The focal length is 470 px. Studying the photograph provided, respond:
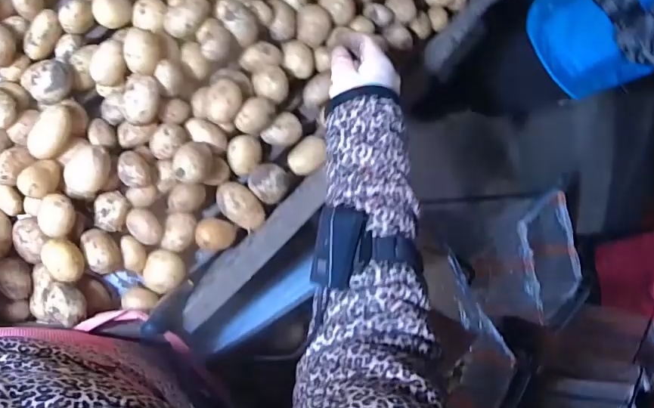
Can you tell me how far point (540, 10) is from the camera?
3.313 ft

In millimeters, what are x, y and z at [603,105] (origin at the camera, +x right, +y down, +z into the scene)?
(1423, -417, 2009)

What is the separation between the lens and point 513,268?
0.991 m

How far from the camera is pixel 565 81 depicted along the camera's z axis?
1038 millimetres

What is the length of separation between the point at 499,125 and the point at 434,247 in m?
1.295

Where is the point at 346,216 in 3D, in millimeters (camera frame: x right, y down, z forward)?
(16, 11, 395)

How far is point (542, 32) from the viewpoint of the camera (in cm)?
101.7

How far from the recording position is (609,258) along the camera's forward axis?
160.1 cm

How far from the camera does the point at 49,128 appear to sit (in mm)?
423

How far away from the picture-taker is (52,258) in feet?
1.381

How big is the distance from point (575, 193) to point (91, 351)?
7.387ft

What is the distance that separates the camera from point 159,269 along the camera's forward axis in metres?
0.500

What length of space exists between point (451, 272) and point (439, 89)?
98.8 cm

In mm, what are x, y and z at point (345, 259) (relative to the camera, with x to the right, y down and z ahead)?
(17, 47, 397)

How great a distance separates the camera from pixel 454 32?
0.672 metres
